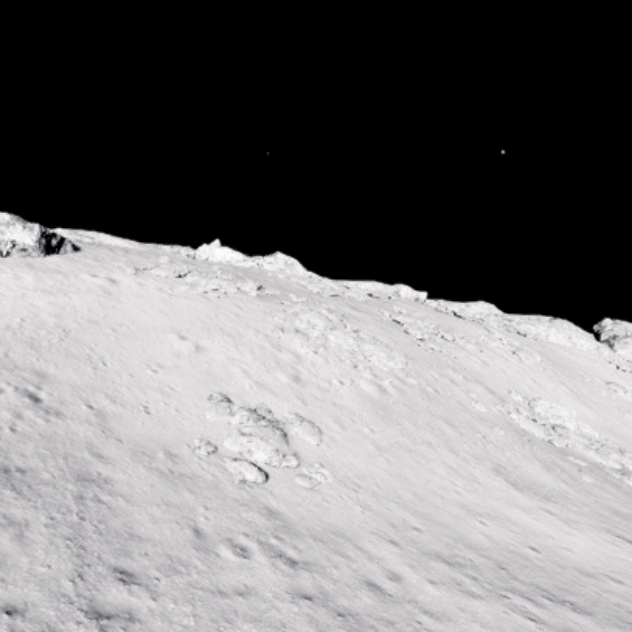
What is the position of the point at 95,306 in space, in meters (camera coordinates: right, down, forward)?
(-10.81, -0.49, 23.94)

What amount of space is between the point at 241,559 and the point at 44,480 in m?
4.93

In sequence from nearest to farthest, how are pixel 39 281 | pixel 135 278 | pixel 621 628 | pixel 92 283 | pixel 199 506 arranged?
1. pixel 199 506
2. pixel 621 628
3. pixel 39 281
4. pixel 92 283
5. pixel 135 278

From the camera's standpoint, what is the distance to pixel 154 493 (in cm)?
1279

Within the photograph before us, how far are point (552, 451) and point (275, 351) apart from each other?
1473cm

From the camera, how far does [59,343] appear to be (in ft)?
62.9

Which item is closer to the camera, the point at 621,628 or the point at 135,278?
the point at 621,628

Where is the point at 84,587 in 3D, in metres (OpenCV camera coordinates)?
(-4.18, 4.84, 9.23)

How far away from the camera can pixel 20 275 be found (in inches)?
998

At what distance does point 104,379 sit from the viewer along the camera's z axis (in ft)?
58.2

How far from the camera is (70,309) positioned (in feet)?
74.6

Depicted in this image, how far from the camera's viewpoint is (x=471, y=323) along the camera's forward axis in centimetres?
4720

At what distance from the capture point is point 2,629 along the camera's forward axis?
25.8ft

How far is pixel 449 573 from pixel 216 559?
640cm

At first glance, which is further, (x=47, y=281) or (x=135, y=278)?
(x=135, y=278)

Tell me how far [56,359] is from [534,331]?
54275mm

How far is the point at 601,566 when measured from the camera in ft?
55.8

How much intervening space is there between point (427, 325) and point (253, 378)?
20.8m

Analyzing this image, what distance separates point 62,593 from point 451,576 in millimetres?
9429

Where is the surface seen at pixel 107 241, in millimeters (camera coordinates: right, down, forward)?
(-17096, -6137, 39698)

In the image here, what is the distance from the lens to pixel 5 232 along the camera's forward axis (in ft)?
91.2

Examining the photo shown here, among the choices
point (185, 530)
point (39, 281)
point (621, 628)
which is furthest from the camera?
point (39, 281)

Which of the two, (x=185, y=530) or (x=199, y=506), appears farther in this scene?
(x=199, y=506)
